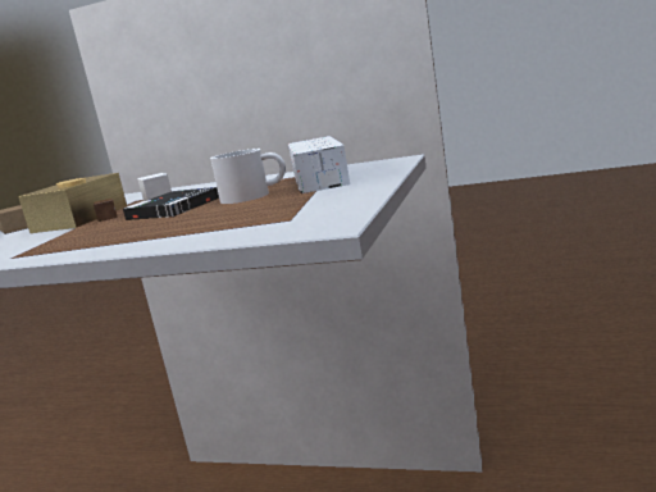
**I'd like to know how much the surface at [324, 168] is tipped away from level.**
about 90 deg

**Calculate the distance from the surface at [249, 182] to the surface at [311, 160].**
about 0.112 metres

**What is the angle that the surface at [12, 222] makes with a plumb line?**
about 0 deg

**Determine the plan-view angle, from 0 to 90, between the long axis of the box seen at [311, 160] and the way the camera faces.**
about 3 deg

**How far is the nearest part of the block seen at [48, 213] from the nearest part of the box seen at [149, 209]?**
about 0.091 metres

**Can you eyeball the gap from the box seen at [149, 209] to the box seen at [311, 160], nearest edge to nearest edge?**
about 0.138 metres

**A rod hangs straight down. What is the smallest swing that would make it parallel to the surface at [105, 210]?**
about 0 deg

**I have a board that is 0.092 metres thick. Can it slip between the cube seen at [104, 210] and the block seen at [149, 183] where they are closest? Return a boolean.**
false

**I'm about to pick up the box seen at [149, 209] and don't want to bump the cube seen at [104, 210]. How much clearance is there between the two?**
about 0.046 metres

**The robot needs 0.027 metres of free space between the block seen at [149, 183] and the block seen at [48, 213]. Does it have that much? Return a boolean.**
true

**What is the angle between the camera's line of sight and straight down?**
about 75 deg

